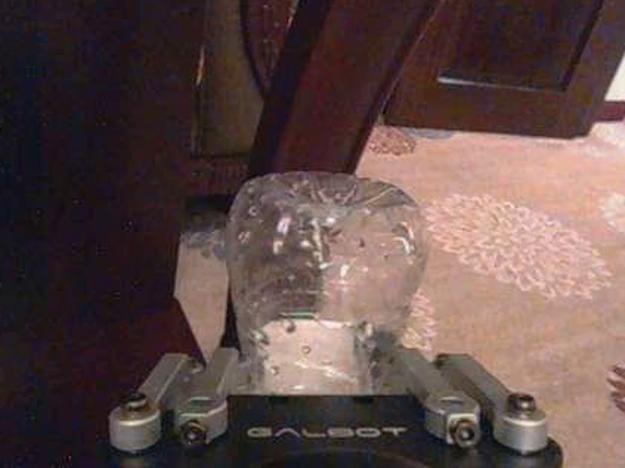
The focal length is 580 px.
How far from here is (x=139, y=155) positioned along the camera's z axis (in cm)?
71.8

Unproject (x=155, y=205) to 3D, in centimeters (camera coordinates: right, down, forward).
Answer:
(-21.4, -3.9, 77.7)

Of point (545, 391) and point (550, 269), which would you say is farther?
point (550, 269)

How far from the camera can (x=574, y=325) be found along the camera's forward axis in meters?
1.15

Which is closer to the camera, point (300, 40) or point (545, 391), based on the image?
point (300, 40)

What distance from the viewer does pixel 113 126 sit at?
67.3 centimetres

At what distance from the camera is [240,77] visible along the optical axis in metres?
1.03

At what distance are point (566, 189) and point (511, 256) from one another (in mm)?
527

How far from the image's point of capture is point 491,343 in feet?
3.44

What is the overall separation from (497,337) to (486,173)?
742 mm

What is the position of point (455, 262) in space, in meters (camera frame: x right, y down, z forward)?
(0.302, 0.058, 1.244)

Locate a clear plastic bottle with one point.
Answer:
(322, 269)

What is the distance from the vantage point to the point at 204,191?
111.5 centimetres

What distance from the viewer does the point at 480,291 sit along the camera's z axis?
1.18m

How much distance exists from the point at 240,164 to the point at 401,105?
826 mm

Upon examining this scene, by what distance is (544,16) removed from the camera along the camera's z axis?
75.14 inches

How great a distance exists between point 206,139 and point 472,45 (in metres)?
1.10

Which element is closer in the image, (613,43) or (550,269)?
(550,269)
